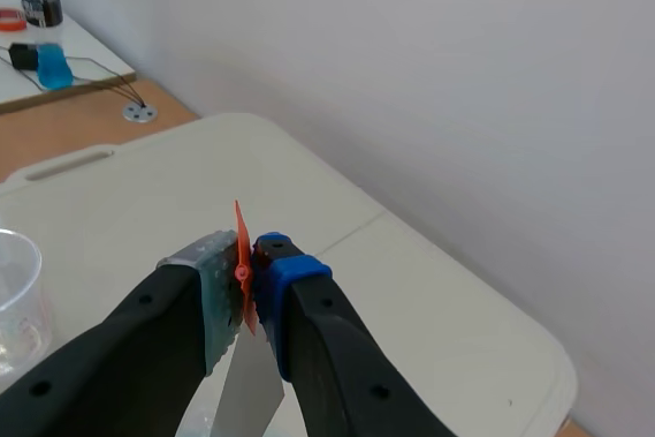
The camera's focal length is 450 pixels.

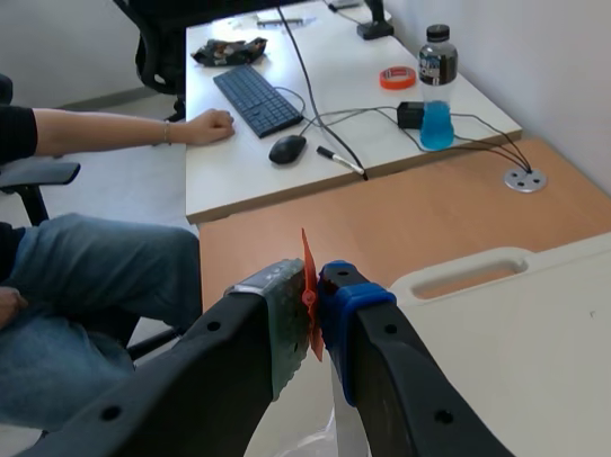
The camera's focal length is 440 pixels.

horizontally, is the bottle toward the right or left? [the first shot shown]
left

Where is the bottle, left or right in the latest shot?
right

